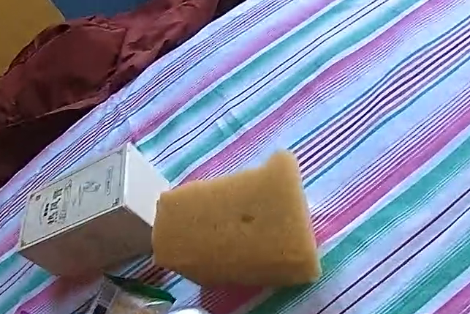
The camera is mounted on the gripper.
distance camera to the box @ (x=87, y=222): 26.0 centimeters
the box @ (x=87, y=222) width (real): 6.8 centimeters
